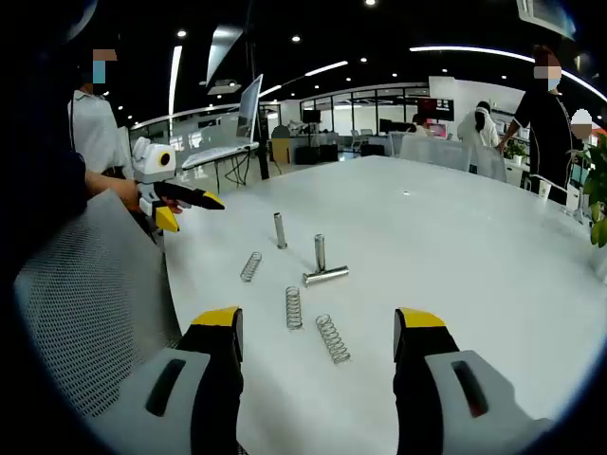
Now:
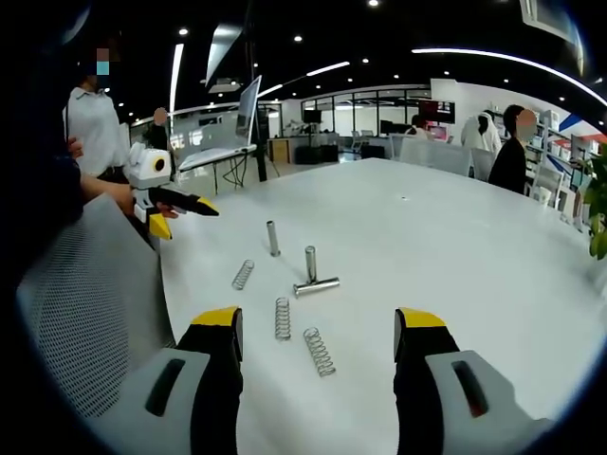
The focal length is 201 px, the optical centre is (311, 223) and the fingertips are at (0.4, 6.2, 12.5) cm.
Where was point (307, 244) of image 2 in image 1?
[316, 232]
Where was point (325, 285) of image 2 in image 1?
[334, 274]
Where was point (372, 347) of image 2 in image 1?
[376, 341]
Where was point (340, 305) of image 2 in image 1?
[350, 293]
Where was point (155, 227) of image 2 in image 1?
[161, 220]
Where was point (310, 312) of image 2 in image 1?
[321, 300]
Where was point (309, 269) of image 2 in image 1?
[318, 258]
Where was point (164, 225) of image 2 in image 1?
[171, 217]
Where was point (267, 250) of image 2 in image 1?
[274, 243]
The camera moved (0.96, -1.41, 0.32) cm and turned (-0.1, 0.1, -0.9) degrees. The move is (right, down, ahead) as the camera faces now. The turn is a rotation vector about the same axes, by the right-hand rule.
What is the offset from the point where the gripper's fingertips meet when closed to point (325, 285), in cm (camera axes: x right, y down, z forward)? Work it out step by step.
Same point in image 1: (334, 274)
Lens distortion: too large to triangulate
Estimated depth ≈ 24.6 cm
Right of the camera ≈ 1.8 cm
Down from the camera ≈ 8.0 cm
From the fingertips = (right, down, depth) − fingertips = (1.8, 8.0, 24.6) − (0.4, 6.2, 12.5) = (1.4, 1.8, 12.1) cm
Between the fingers? no
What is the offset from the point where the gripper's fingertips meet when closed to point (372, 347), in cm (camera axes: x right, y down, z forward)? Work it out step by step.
Same point in image 1: (376, 341)
Lens distortion: too large to triangulate
Estimated depth ≈ 16.4 cm
Right of the camera ≈ 6.0 cm
Down from the camera ≈ 12.3 cm
From the fingertips = (right, down, depth) − fingertips = (6.0, 12.3, 16.4) − (0.4, 6.2, 12.5) = (5.6, 6.1, 3.9) cm
Between the fingers? no
